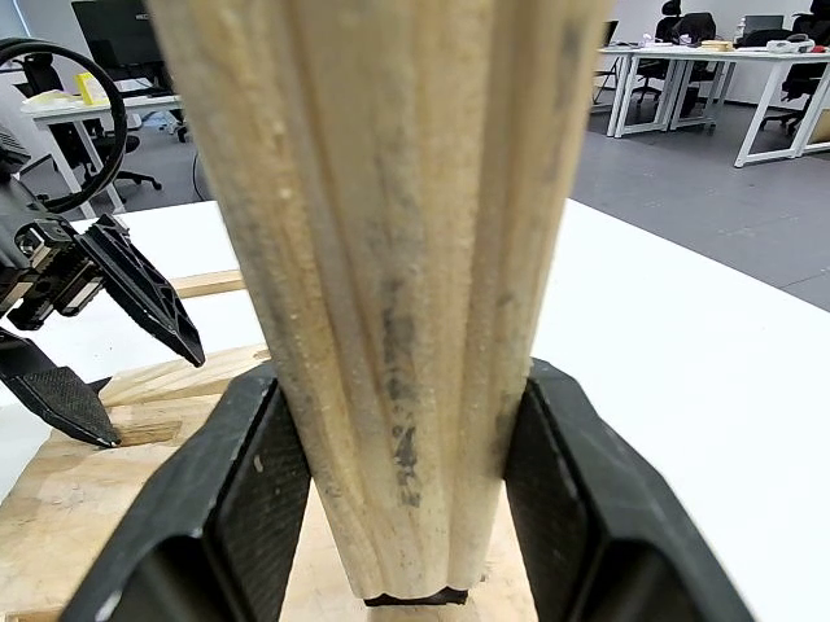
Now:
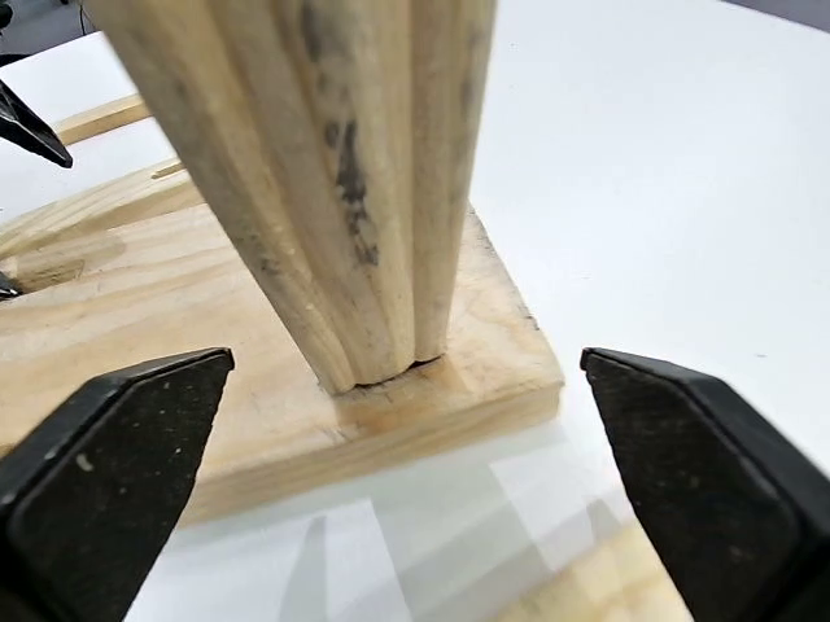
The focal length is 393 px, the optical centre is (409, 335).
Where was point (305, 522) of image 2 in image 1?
out of view
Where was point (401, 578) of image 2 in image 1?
out of view
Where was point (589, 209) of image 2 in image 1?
hidden
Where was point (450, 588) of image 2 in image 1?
out of view
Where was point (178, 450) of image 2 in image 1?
on the gripper
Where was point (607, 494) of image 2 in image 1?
out of view
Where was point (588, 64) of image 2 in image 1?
[625, 315]
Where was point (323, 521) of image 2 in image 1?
out of view
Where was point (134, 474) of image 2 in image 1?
on the gripper
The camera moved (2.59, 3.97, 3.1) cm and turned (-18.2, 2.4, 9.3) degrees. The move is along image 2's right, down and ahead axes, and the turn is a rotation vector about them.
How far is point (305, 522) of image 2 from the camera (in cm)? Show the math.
In image 1: out of view, so can't triangulate
Estimated depth ≈ 12.4 cm
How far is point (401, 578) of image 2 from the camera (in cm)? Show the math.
In image 1: out of view, so can't triangulate
Estimated depth ≈ 11.2 cm
